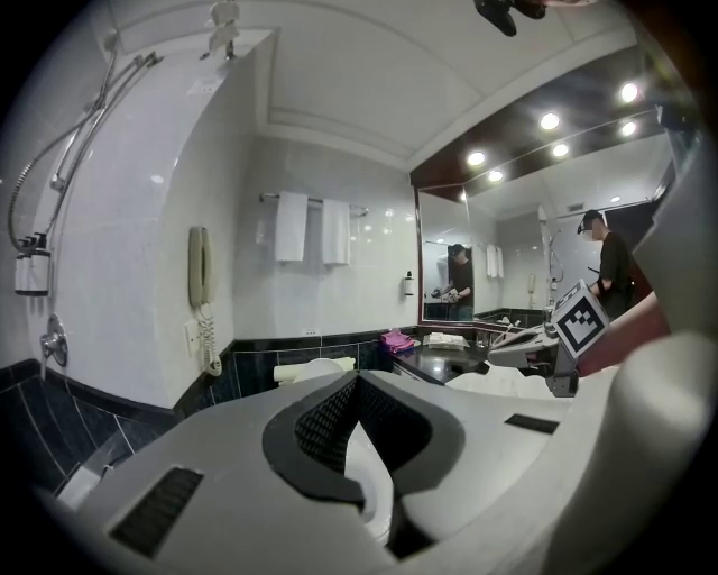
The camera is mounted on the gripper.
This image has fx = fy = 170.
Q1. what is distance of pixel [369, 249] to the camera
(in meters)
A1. Depth: 1.036 meters.

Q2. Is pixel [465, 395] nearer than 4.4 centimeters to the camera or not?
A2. No.

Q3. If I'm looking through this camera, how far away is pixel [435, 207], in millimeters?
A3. 1238 millimeters or so.

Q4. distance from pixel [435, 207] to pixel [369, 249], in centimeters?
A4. Approximately 72.8 centimeters.

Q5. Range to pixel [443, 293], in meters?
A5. About 1.172 meters from the camera.

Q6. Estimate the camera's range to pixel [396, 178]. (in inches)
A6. 45.2 inches from the camera.

